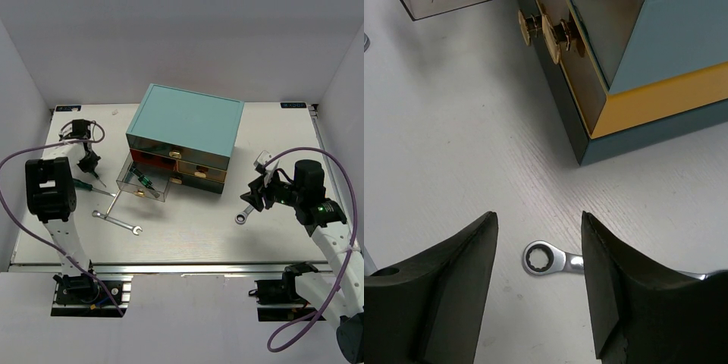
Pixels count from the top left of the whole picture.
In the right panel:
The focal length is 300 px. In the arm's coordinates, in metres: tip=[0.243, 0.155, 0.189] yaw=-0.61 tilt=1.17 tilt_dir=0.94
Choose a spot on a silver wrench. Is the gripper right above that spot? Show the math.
Silver wrench: at (551, 260)
Going straight down, the gripper lands at: (537, 247)
Error right in the image ≈ 0.015 m
Error up in the image ≈ -0.013 m
Image right, in the arm's axes = (cos(yaw), sin(yaw)) = (cos(-0.61), sin(-0.61)) = (0.820, -0.573)
Image up, in the arm's axes = (-sin(yaw), cos(yaw)) = (0.573, 0.820)
Move = error right × image right + error up × image up = 0.015 × (0.820, -0.573) + (-0.013) × (0.573, 0.820) = (0.005, -0.019) m
New position = tip + move = (0.243, 0.155) + (0.005, -0.019) = (0.248, 0.136) m
Length of the move = √(0.005² + (-0.019)²) = 0.01965 m
Lined up (within 0.02 m)? 0.01965 < 0.02, so yes
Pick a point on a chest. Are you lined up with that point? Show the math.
Chest: at (687, 46)
Going straight down, the gripper lands at: (537, 247)
Error right in the image ≈ 0.082 m
Error up in the image ≈ 0.098 m
Image right, in the arm's axes = (cos(yaw), sin(yaw)) = (cos(-0.61), sin(-0.61)) = (0.820, -0.573)
Image up, in the arm's axes = (-sin(yaw), cos(yaw)) = (0.573, 0.820)
Move = error right × image right + error up × image up = 0.082 × (0.820, -0.573) + 0.098 × (0.573, 0.820) = (0.123, 0.033) m
New position = tip + move = (0.243, 0.155) + (0.123, 0.033) = (0.366, 0.188) m
Length of the move = √(0.123² + 0.033²) = 0.127 m
Lined up (within 0.02 m)? 0.127 ≥ 0.02, so no
